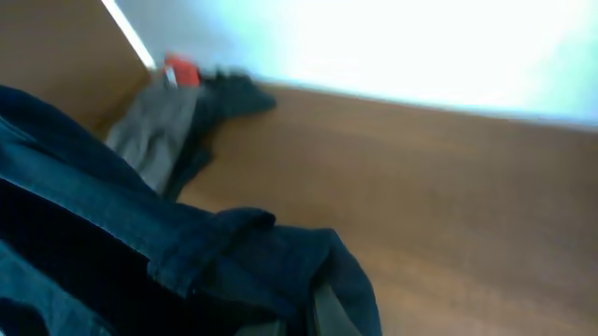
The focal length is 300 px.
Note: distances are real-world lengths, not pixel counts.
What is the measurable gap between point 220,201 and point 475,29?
65.6 cm

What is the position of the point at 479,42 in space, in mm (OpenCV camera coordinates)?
(382, -259, 625)

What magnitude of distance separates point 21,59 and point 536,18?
1202 mm

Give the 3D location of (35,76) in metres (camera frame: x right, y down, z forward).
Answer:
(-0.727, -0.253, 0.836)

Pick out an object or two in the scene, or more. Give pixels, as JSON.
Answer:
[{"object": "shorts", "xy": [141, 252]}]

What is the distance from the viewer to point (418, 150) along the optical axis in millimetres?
687

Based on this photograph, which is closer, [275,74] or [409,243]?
[409,243]

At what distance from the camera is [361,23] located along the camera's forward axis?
27.37 inches

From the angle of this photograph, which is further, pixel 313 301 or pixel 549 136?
pixel 549 136

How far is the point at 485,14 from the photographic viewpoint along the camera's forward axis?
57.8 centimetres

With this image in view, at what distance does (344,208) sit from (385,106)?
12.21 inches

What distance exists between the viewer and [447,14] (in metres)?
0.605

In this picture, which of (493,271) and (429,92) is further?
(429,92)

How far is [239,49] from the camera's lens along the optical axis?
91.0 cm

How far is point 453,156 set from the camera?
66.1cm

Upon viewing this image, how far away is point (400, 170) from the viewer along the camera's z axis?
2.189ft

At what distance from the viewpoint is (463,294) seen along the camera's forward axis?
0.507 meters

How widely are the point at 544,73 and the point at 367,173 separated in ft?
1.360
